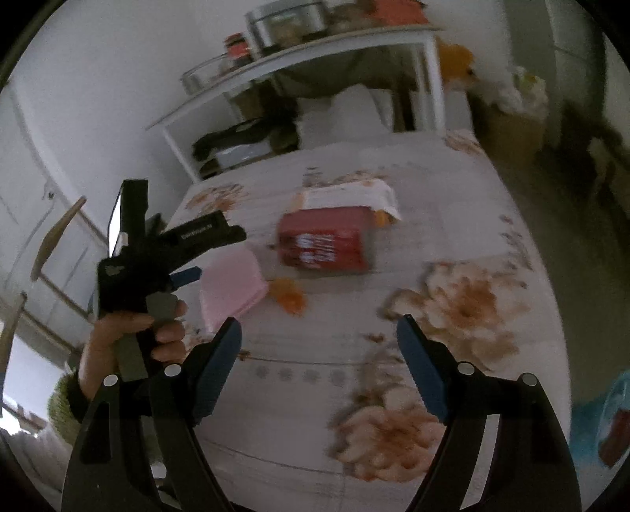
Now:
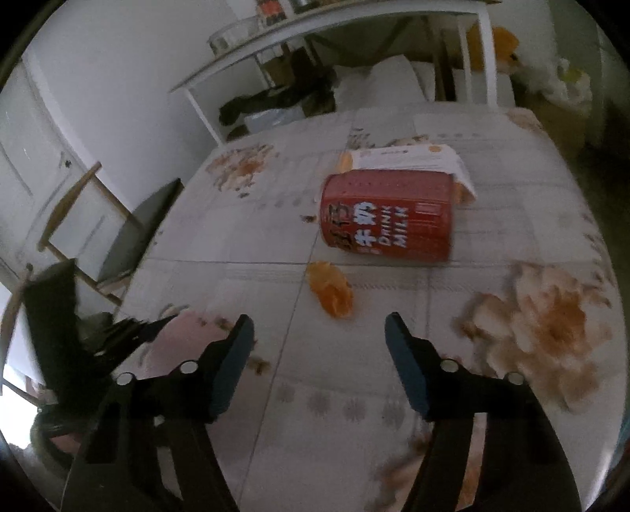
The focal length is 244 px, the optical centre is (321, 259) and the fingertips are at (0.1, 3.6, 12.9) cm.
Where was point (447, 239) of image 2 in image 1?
[367, 253]
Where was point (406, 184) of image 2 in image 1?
[332, 218]
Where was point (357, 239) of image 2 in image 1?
[303, 258]
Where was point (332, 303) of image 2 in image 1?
[290, 306]
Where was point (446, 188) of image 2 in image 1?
[362, 218]
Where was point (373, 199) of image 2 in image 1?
[311, 230]
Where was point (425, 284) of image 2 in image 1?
[356, 287]
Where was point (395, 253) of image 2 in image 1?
[331, 267]
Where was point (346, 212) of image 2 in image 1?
[294, 240]
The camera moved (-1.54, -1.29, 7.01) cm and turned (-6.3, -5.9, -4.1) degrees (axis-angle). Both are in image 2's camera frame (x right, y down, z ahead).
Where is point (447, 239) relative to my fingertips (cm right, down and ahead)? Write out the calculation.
Same point in image 1: (367, 253)
Lens distortion: too large to triangulate
Depth by eye ≈ 11.9 cm
Right of the camera ≈ 6.8 cm
Down from the camera ≈ -1.1 cm
From the fingertips = (right, down, depth) − fingertips = (6.8, -1.1, 11.9) − (0.1, 3.6, 12.9) = (6.7, -4.7, -1.0) cm
If I closed now, would that point be between the fingertips? no
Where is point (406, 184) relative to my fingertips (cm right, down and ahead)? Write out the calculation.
Same point in image 1: (332, 218)
Lens distortion: too large to triangulate
Depth by eye ≈ 12.8 cm
Right of the camera ≈ 4.8 cm
Down from the camera ≈ -4.3 cm
From the fingertips = (right, down, depth) − fingertips = (4.8, -4.3, 12.8) − (0.1, 3.6, 12.9) = (4.7, -7.9, -0.1) cm
If I closed now, would that point be between the fingertips? no
